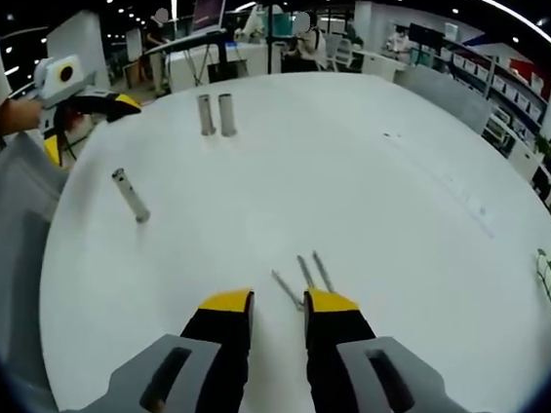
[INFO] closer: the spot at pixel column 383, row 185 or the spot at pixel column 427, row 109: The spot at pixel column 383, row 185
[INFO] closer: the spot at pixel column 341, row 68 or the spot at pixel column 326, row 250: The spot at pixel column 326, row 250
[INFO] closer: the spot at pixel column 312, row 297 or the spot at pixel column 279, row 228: The spot at pixel column 312, row 297
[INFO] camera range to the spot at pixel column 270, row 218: 0.19 m
